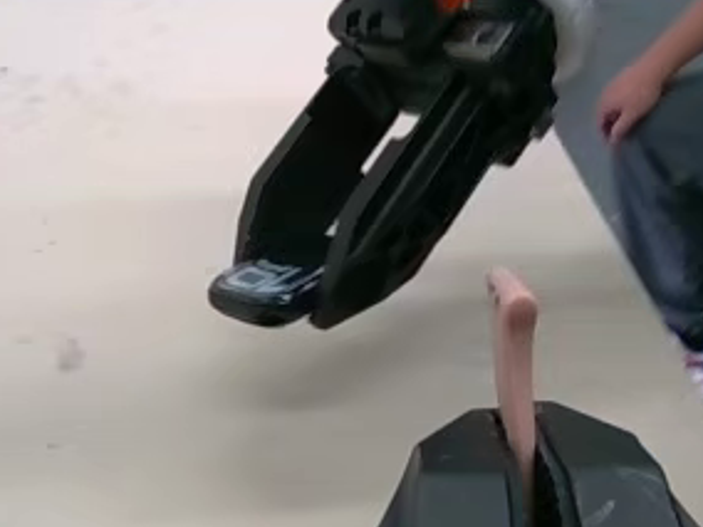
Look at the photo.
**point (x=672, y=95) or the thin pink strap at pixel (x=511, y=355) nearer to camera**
thin pink strap at pixel (x=511, y=355)

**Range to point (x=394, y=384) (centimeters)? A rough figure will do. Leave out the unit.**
30

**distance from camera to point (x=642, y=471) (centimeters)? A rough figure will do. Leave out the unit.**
8

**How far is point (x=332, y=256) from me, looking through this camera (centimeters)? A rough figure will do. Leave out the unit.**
27

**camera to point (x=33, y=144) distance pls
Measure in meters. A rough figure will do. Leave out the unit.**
0.45

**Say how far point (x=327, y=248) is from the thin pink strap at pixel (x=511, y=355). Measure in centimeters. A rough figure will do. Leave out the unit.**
21

